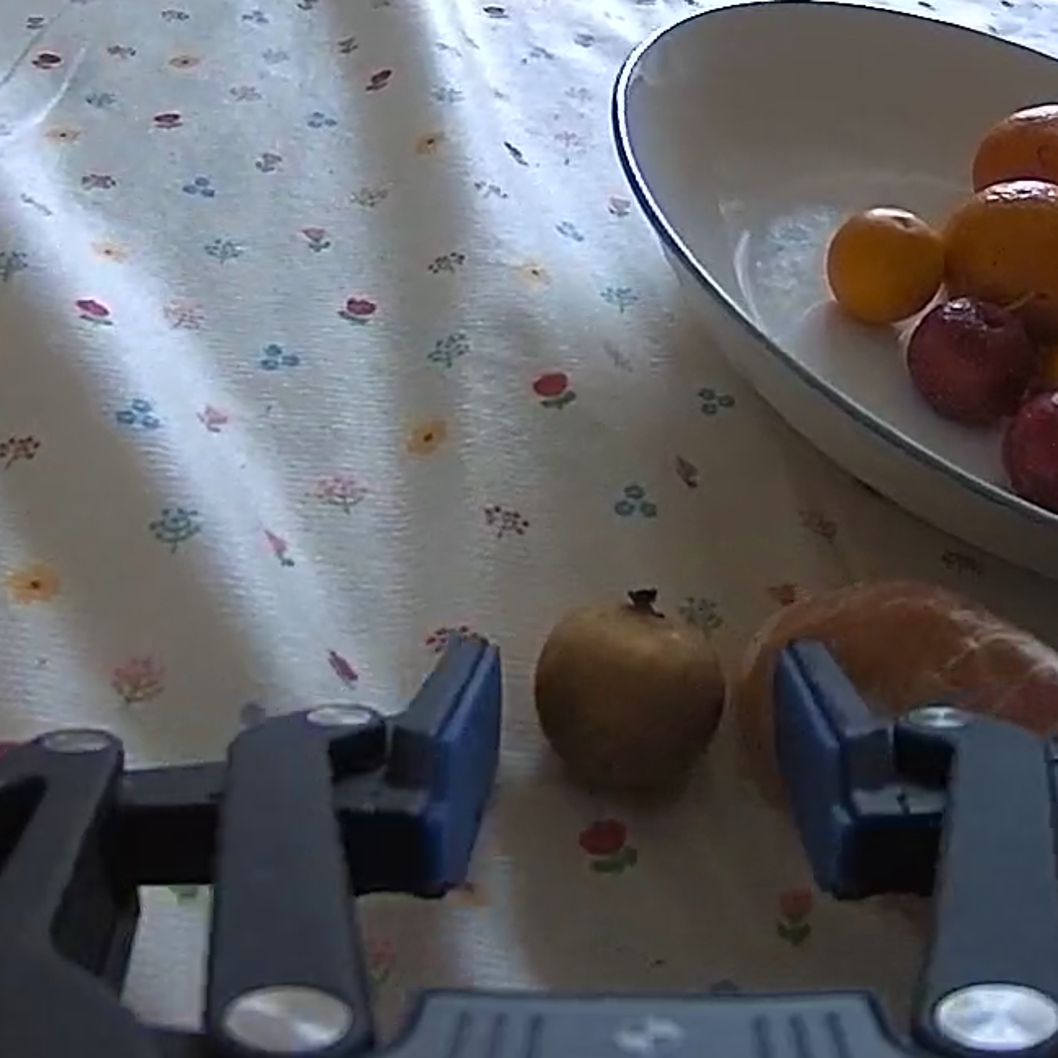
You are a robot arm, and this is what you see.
Prompt: I need the width of the small round brown fruit located at column 625, row 683. I need it in inches. No need to be exact. Leave out the unit.
Response: 1

Prompt: Which lies at a shorter distance from the camera: the small round brown fruit located at column 625, row 683 or the white bowl?
Response: small round brown fruit

